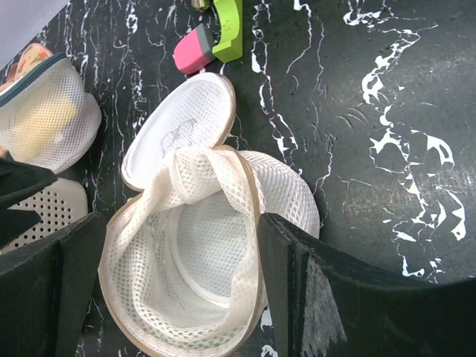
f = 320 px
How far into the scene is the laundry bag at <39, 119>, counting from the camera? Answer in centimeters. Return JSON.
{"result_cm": 44.8}

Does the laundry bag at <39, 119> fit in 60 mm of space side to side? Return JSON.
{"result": false}

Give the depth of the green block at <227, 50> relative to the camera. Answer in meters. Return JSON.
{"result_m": 0.353}

